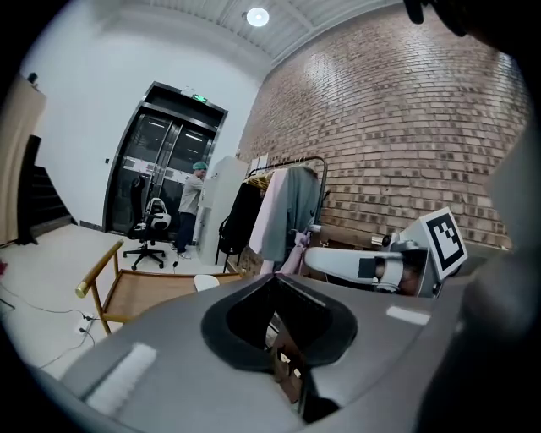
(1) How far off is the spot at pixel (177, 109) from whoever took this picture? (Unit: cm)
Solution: roughly 192.9 cm
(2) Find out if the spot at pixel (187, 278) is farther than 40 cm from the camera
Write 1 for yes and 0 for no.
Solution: 1
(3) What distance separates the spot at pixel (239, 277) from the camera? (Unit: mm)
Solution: roughly 709 mm
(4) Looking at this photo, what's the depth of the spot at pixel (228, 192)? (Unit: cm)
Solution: roughly 197.6 cm
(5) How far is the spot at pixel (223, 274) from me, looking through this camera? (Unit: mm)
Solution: roughly 686 mm
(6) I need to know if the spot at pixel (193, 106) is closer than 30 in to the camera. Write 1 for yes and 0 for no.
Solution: 0
